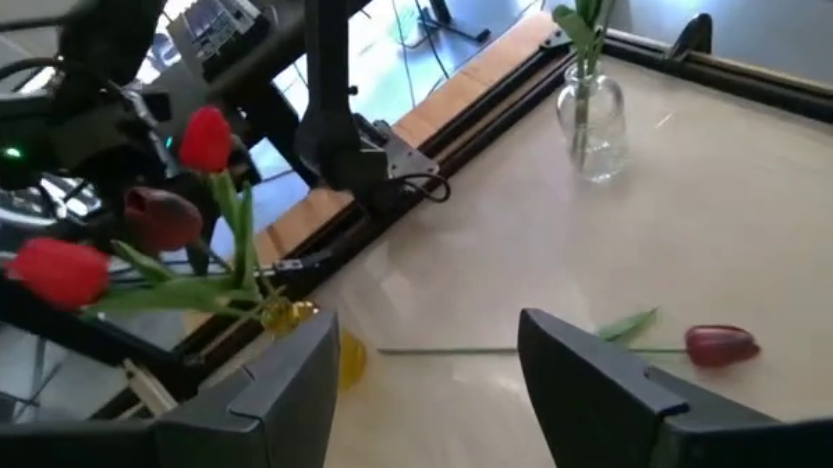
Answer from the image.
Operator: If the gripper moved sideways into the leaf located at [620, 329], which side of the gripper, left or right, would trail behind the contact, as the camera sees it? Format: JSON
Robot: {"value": "left"}
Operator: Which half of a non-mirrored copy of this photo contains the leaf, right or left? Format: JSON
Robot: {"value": "right"}
